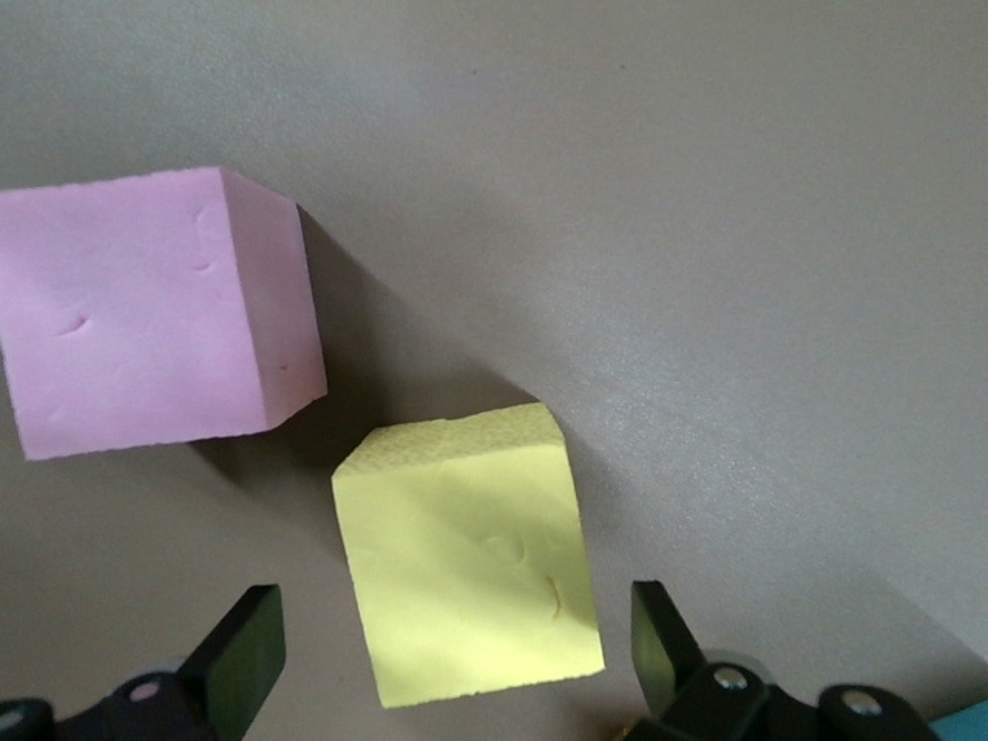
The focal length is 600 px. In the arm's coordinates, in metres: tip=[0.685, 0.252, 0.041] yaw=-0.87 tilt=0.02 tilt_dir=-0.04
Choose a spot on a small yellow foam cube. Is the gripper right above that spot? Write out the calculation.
Small yellow foam cube: at (466, 551)
Going straight down, the gripper lands at: (458, 590)
Error right in the image ≈ 0.003 m
Error up in the image ≈ 0.016 m
Image right, in the arm's axes = (cos(yaw), sin(yaw)) = (cos(-0.87), sin(-0.87)) = (0.645, -0.764)
Image up, in the arm's axes = (-sin(yaw), cos(yaw)) = (0.764, 0.645)
Move = error right × image right + error up × image up = 0.003 × (0.645, -0.764) + 0.016 × (0.764, 0.645) = (0.014, 0.008) m
Goal = tip + move = (0.685, 0.252) + (0.014, 0.008) = (0.699, 0.260) m
Distance to move = √(0.014² + 0.008²) = 0.016 m
Lined up (within 0.02 m)? 0.016 < 0.02, so yes
